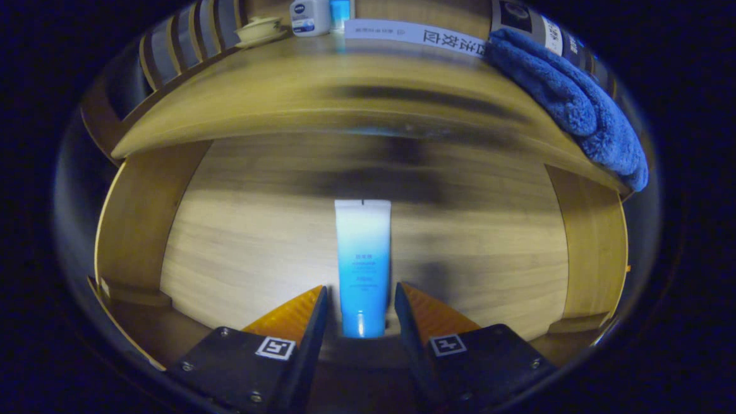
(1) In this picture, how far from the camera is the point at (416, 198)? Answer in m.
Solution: 0.177 metres or so.
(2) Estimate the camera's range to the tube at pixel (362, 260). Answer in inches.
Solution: Roughly 5.6 inches.
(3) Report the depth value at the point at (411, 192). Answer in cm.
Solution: The point at (411, 192) sits about 17.9 centimetres away.
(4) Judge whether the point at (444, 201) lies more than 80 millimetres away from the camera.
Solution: Yes.
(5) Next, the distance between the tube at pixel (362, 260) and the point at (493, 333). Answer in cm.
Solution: 10.3 centimetres or so.
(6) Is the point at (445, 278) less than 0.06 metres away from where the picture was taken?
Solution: No.
